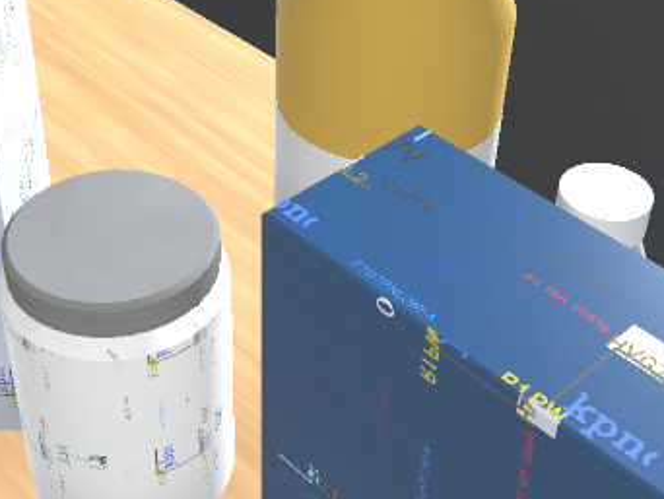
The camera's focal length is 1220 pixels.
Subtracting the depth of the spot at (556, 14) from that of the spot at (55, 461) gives -43.6 cm.
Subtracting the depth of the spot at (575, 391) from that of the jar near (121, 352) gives 13.1 cm.
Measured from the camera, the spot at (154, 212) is 40.4 cm away.
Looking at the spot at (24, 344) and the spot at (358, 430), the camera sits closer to the spot at (358, 430).
